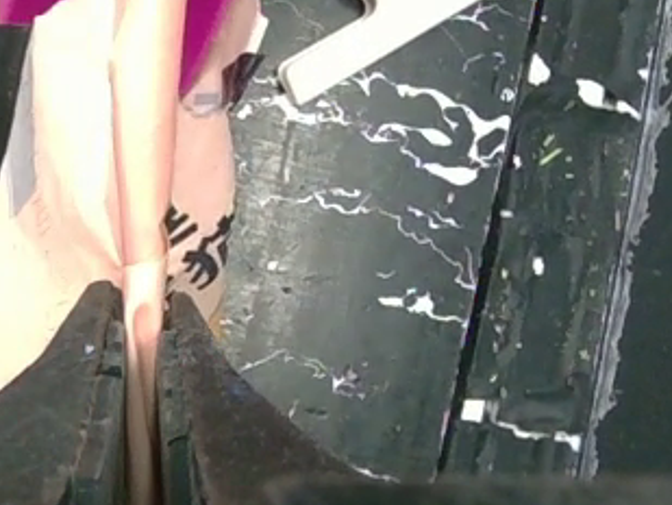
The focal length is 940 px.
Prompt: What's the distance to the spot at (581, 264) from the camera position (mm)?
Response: 482 millimetres.

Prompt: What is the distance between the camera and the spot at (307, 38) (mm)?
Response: 439 millimetres.

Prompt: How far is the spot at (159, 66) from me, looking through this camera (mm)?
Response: 139 millimetres.

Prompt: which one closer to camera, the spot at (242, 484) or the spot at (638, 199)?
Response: The spot at (242, 484).

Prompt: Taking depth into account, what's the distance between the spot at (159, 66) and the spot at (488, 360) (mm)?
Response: 349 millimetres.

